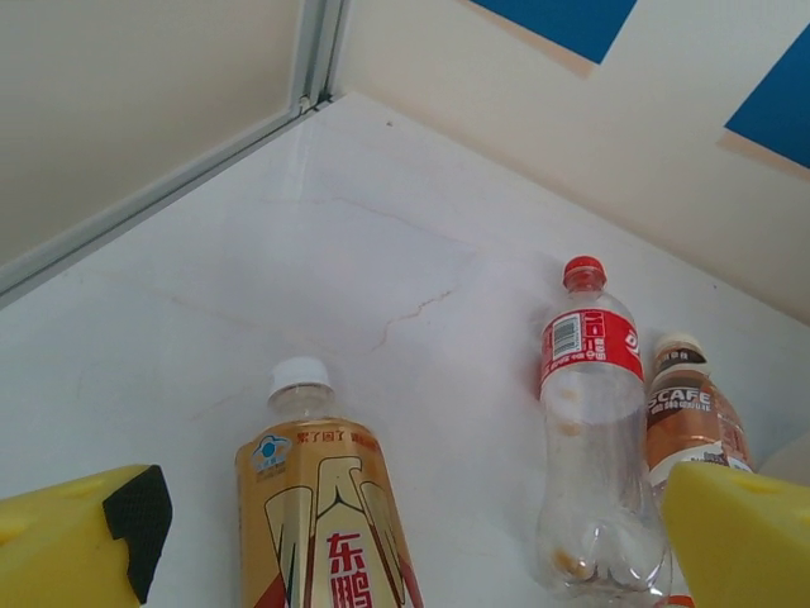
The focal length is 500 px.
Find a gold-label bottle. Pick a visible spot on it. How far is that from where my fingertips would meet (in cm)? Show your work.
Where the fingertips would meet: at (414, 488), depth ≈ 9.4 cm
Gold-label bottle: at (318, 508), depth ≈ 18.3 cm
Forward = object depth − fingertip depth = 18.3 − 9.4 = 8.9 cm
Right of the fingertips ≈ -3.4 cm
Down from the fingertips ≈ 4.1 cm
Total distance = √(forward² + right² + down²) = √(8.9² + (-3.4)² + 4.1²) = 10.4 cm
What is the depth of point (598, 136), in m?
0.487
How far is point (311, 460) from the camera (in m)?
0.195
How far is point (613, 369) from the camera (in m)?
0.287
